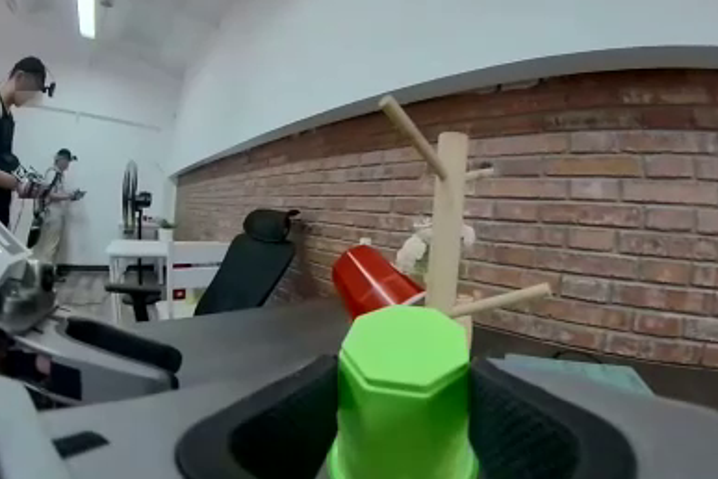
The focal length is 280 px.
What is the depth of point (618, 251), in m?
0.542
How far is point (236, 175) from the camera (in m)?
1.891
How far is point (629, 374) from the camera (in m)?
0.375
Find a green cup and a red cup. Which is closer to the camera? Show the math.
Green cup: at (403, 463), depth ≈ 8.8 cm
Red cup: at (366, 281), depth ≈ 21.1 cm
Depths: 8.8 < 21.1
Closer to the camera: green cup
